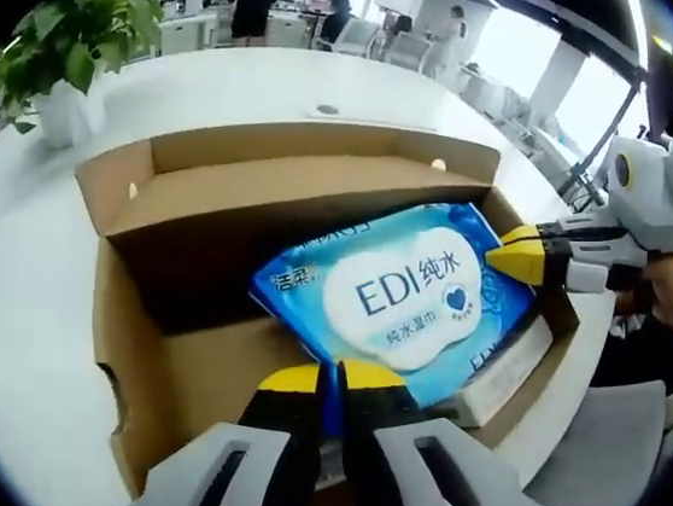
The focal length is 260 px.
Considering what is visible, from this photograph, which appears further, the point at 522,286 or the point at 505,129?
the point at 505,129

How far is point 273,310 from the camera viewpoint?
11.7cm

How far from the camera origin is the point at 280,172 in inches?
7.65

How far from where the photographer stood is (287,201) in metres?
0.124

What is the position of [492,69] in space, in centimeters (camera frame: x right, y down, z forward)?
(290.0, -335.1, 310.2)

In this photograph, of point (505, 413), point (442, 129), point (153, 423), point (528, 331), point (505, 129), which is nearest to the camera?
point (153, 423)

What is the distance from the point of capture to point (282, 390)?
3.34 inches

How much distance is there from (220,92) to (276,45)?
2.566m

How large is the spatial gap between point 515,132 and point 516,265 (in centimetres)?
290.3

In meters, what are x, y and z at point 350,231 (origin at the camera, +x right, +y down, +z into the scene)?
(0.008, -0.012, 0.145)

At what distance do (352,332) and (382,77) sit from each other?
800 millimetres

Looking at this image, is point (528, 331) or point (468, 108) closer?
point (528, 331)

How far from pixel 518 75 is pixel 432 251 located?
5285 mm

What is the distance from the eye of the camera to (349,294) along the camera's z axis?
129 millimetres

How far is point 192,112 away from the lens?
0.313 m

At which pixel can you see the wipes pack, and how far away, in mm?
(402, 294), 135 mm

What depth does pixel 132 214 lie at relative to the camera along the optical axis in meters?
0.105

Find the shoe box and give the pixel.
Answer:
[239,202]

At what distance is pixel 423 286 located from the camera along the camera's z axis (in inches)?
5.49
